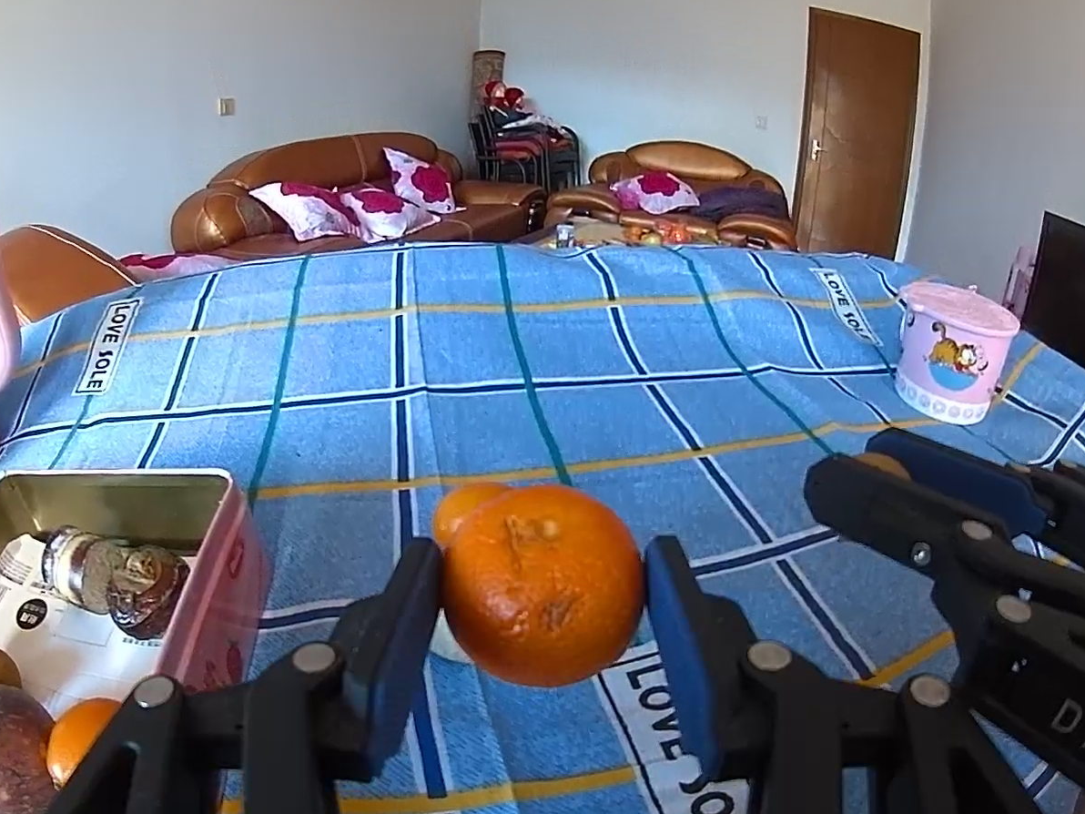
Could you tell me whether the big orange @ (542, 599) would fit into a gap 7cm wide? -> Yes.
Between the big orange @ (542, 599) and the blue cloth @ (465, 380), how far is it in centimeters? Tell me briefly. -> Roughly 24.6cm.
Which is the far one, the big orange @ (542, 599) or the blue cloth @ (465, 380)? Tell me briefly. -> Farther: the blue cloth
